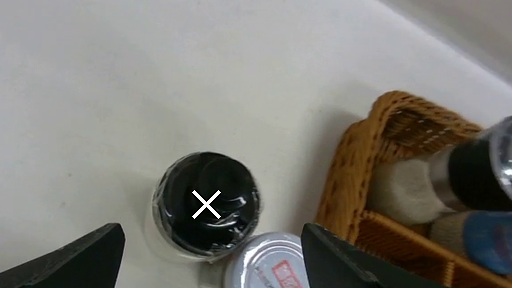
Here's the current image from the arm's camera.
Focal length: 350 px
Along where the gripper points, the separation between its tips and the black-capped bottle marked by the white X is 16 mm.
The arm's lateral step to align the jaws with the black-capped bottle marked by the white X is 2 mm to the left.
